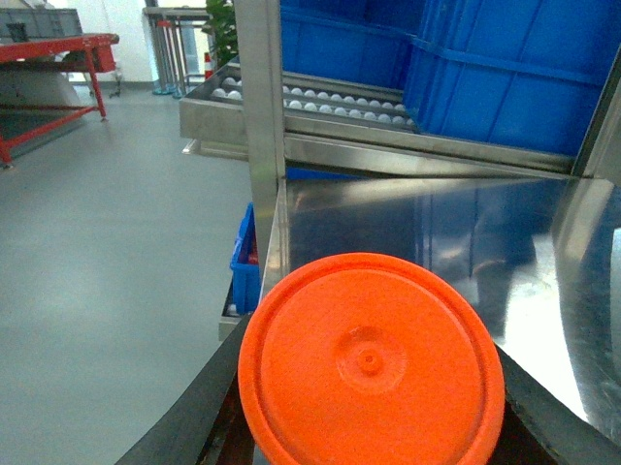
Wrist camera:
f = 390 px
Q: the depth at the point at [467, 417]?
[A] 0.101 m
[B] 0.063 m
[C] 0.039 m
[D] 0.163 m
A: [B]
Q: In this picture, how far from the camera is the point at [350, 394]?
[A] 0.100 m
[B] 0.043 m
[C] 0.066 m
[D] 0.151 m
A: [C]
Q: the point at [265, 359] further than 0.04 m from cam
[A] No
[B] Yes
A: [B]
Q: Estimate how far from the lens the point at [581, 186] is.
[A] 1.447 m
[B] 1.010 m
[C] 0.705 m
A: [C]
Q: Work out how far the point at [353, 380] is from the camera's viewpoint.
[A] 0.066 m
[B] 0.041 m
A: [A]
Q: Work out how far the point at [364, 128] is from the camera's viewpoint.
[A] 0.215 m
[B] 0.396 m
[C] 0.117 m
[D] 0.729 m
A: [D]
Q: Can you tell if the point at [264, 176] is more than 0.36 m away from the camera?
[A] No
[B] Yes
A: [B]
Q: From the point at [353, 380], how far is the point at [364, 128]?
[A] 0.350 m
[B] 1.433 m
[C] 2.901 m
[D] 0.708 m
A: [D]
